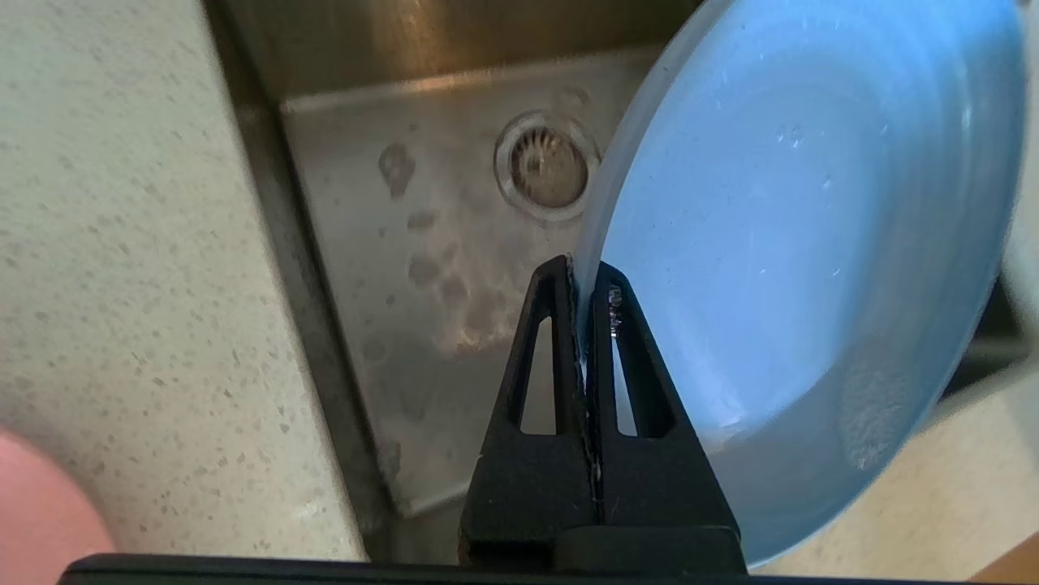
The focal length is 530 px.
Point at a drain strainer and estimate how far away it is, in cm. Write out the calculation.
Position in the image: (546, 155)
Edges: (528, 212), (560, 115)
Size in the image = sqrt((560 - 528)^2 + (212 - 115)^2) = 102 px
True size: about 11.0 cm
Distance from the camera = focal length * true size / size in the image = 530 * 11.0 / 102 = 57.2 cm
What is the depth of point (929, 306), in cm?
21.4
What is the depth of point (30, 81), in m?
0.23
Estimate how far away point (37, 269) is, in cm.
21.5
